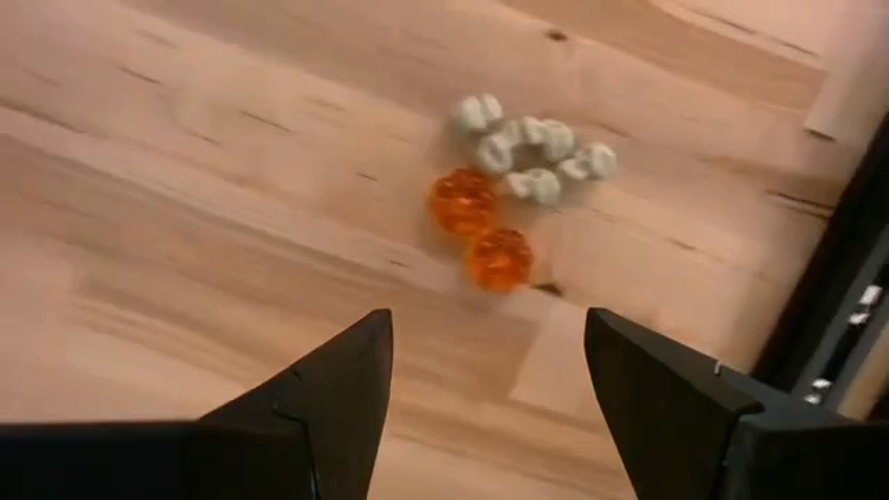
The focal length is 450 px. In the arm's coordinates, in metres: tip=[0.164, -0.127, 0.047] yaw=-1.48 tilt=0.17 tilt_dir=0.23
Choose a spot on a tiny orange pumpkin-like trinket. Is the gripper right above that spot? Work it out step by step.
Tiny orange pumpkin-like trinket: at (497, 256)
Where the gripper would land: (487, 276)
Error right in the image ≈ 0.004 m
Error up in the image ≈ 0.007 m
Image right, in the arm's axes = (cos(yaw), sin(yaw)) = (cos(-1.48), sin(-1.48)) = (0.091, -0.996)
Image up, in the arm's axes = (-sin(yaw), cos(yaw)) = (0.996, 0.091)
Move = error right * image right + error up * image up = 0.004 * (0.091, -0.996) + 0.007 * (0.996, 0.091) = (0.007, -0.003) m
Target = tip + move = (0.164, -0.127) + (0.007, -0.003) = (0.171, -0.130) m
Distance to move = sqrt(0.007^2 + (-0.003)^2) = 0.008 m
Lined up (within 0.02 m)? 0.008 < 0.02, so yes
